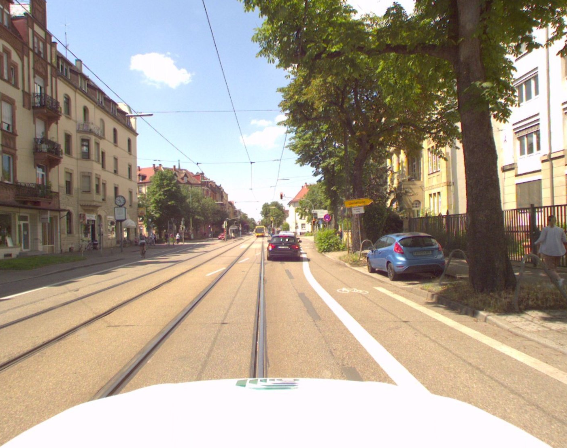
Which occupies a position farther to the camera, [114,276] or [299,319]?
[114,276]

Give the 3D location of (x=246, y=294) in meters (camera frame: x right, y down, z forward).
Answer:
(-0.95, 1.71, 9.58)

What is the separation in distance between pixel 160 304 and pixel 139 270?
9330 mm

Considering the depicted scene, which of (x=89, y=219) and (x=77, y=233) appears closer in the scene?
(x=77, y=233)

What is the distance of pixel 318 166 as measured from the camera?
28648 millimetres

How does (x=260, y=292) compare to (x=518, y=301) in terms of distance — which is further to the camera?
(x=260, y=292)

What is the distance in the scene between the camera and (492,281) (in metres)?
8.13

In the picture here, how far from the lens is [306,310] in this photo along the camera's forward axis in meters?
7.51

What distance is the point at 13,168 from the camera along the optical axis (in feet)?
86.1

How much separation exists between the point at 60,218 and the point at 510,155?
3343 cm

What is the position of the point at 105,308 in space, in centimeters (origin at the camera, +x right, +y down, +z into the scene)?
(-372, 175, 792)

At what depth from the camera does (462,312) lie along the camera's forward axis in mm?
7694

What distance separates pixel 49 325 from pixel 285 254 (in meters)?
14.1

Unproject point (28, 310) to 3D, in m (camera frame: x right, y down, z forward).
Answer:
(-5.39, 1.80, 7.97)

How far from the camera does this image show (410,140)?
2022cm

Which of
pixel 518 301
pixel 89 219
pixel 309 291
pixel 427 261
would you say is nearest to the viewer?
pixel 518 301

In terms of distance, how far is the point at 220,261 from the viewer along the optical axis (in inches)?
822

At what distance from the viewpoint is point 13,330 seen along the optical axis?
627 centimetres

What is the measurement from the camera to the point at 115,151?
4560 centimetres

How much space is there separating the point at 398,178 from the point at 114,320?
3528 cm

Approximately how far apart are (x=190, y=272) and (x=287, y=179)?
3973 centimetres

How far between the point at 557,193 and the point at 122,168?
43445 millimetres

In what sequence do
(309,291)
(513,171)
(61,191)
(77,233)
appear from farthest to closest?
(77,233) → (61,191) → (513,171) → (309,291)
